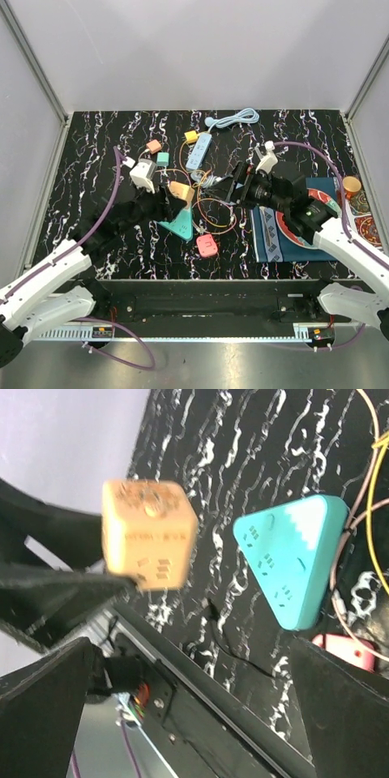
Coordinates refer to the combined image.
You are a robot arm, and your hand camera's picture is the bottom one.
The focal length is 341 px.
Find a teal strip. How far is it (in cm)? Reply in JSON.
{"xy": [291, 558], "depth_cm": 34.1}
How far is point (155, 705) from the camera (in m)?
0.547
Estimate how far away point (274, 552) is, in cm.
36.0
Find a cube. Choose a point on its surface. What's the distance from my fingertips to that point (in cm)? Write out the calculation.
Where the fingertips would meet: pixel (190, 645), depth ≈ 14.9 cm
Cube: pixel (149, 535), depth ≈ 20.5 cm
Forward = object depth - fingertip depth = 20.5 - 14.9 = 5.6 cm
Right of the fingertips ≈ -2.5 cm
Down from the fingertips ≈ -5.9 cm
Straight-line distance = √(forward² + right² + down²) = √(5.6² + (-2.5)² + (-5.9)²) = 8.5 cm
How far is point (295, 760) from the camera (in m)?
0.367
